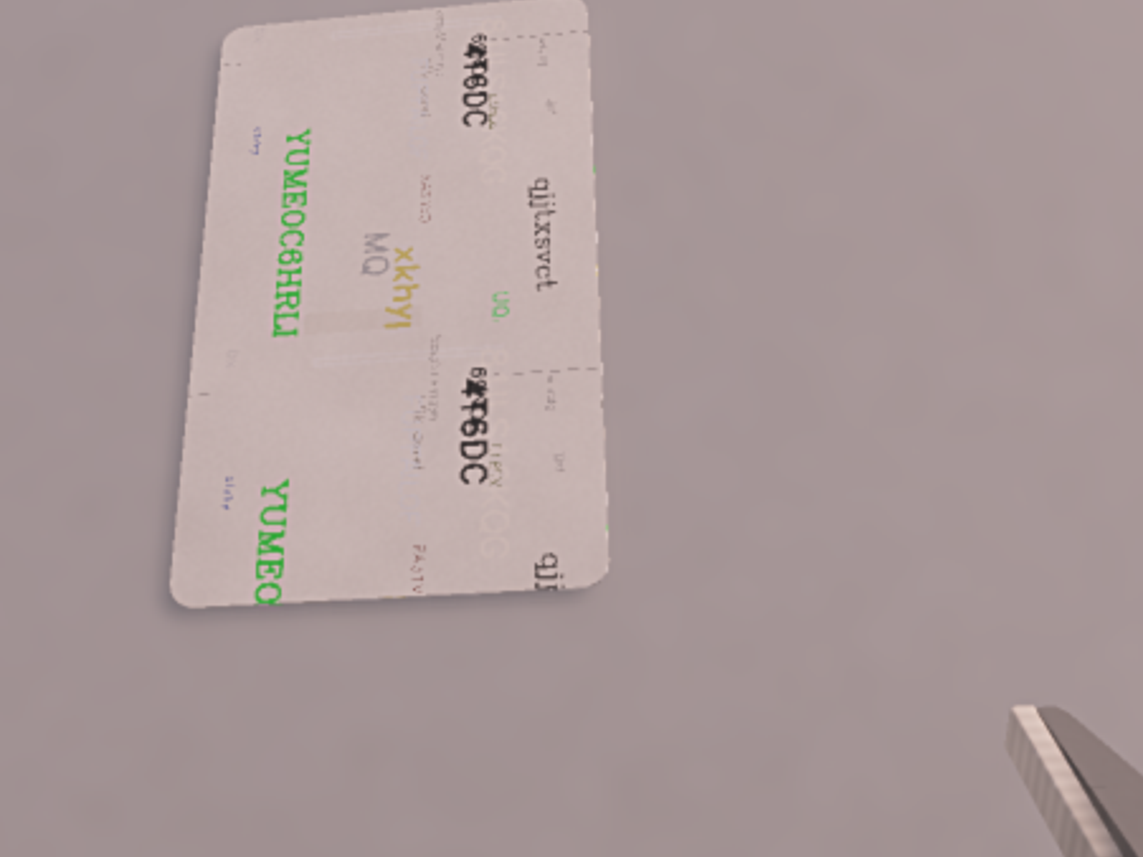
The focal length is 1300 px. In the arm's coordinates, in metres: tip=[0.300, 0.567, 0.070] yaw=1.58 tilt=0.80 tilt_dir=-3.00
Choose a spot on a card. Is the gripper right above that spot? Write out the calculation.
Card: pixel (396, 313)
Going straight down, the gripper lands at: (492, 783)
Error right in the image ≈ -0.012 m
Error up in the image ≈ 0.059 m
Image right, in the arm's axes = (cos(yaw), sin(yaw)) = (cos(1.58), sin(1.58)) = (-0.009, 1.000)
Image up, in the arm's axes = (-sin(yaw), cos(yaw)) = (-1.000, -0.009)
Move = error right * image right + error up * image up = -0.012 * (-0.009, 1.000) + 0.059 * (-1.000, -0.009) = (-0.059, -0.013) m
Target = tip + move = (0.300, 0.567) + (-0.059, -0.013) = (0.241, 0.554) m
Distance to move = sqrt((-0.059)^2 + (-0.013)^2) = 0.060 m
Lined up (within 0.02 m)? 0.060 >= 0.02, so no
